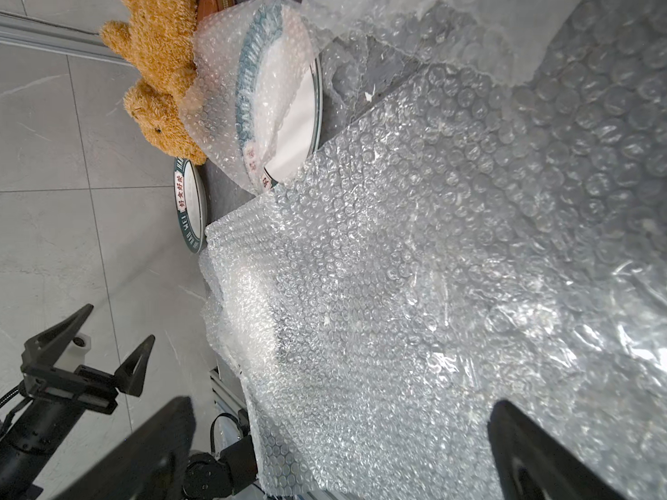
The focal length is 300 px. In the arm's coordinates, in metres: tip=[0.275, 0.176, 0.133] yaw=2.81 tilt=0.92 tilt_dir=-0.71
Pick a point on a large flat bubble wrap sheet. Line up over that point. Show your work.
Large flat bubble wrap sheet: pixel (443, 251)
Spot straight below the gripper: (513, 314)
Offset right in the picture ~ -0.045 m
Offset up in the picture ~ 0.027 m
Picture right, in the arm's axes = (cos(yaw), sin(yaw)) = (cos(2.81), sin(2.81)) = (-0.946, 0.326)
Picture up, in the arm's axes = (-sin(yaw), cos(yaw)) = (-0.326, -0.946)
Move = offset right * picture right + offset up * picture up = -0.045 * (-0.946, 0.326) + 0.027 * (-0.326, -0.946) = (0.034, -0.040) m
Goal = tip + move = (0.275, 0.176) + (0.034, -0.040) = (0.309, 0.136) m
Length of the move = sqrt(0.034**2 + (-0.040)**2) = 0.052 m
Lined up already (within 0.02 m)? 0.052 >= 0.02, so no
